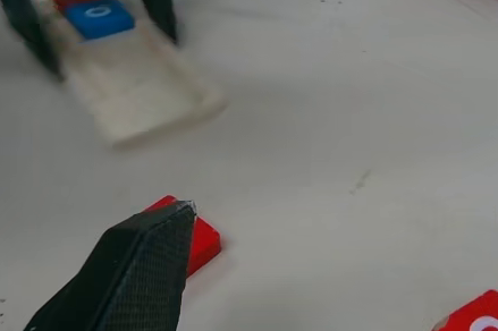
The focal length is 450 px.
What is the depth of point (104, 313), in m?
0.06
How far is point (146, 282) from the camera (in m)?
0.07
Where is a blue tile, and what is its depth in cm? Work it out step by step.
Pixel: (101, 18)
Endpoints: (73, 24), (129, 12)
Size in pixels = √((129 - 73)² + (24 - 12)²) = 57 px
Physical size ≈ 3.3 cm
Distance from the camera = focal length · physical size / size in pixels = 450 · 3.3 / 57 = 26.1 cm
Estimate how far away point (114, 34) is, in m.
0.27
